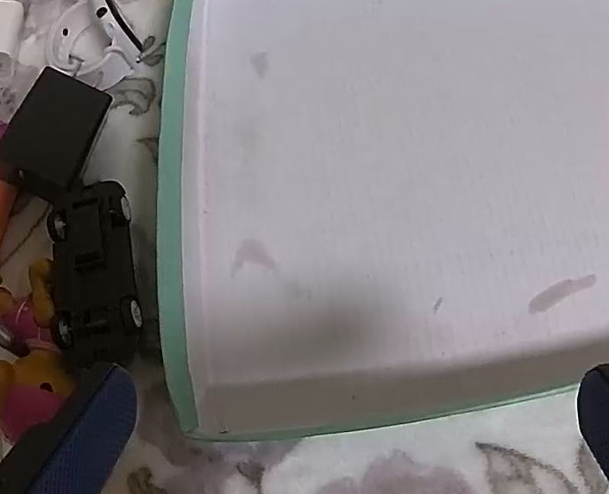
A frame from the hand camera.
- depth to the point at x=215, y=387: 19.0 cm
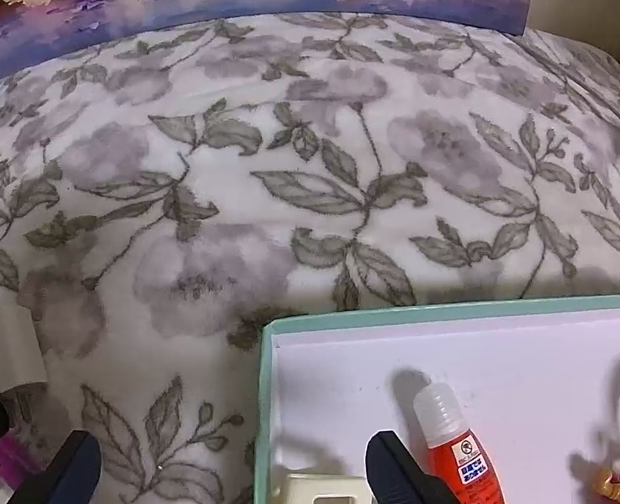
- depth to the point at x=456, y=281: 19.2 cm
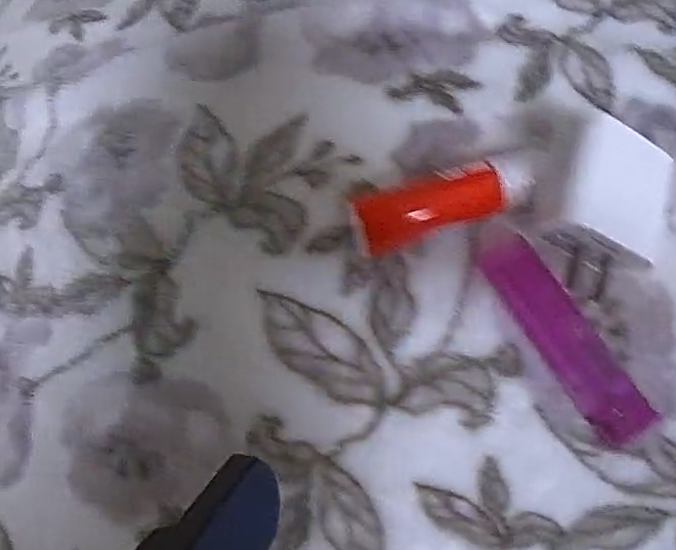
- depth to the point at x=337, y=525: 19.5 cm
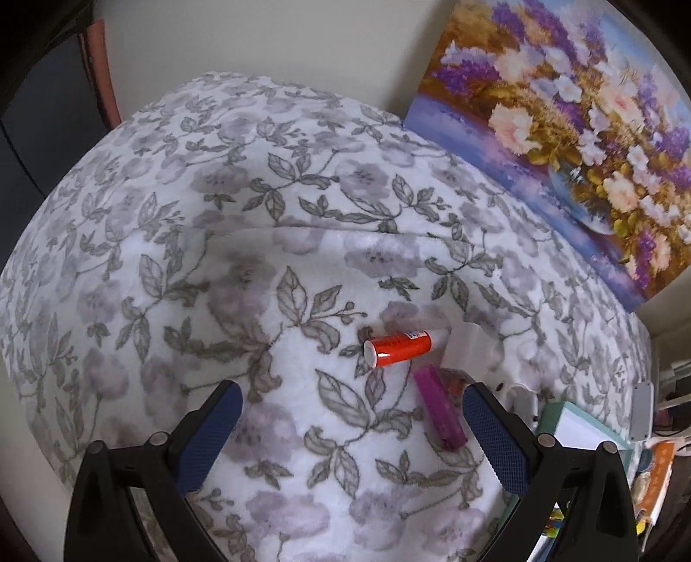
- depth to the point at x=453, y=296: 24.5 cm
